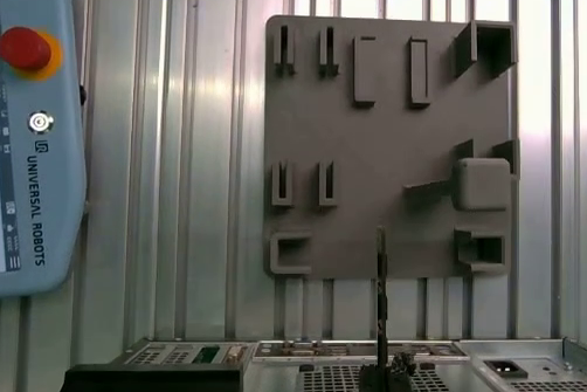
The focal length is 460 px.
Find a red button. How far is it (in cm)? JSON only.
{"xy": [23, 48], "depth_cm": 31.4}
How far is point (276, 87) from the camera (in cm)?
37.8
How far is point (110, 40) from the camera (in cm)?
37.2
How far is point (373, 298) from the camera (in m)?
0.39
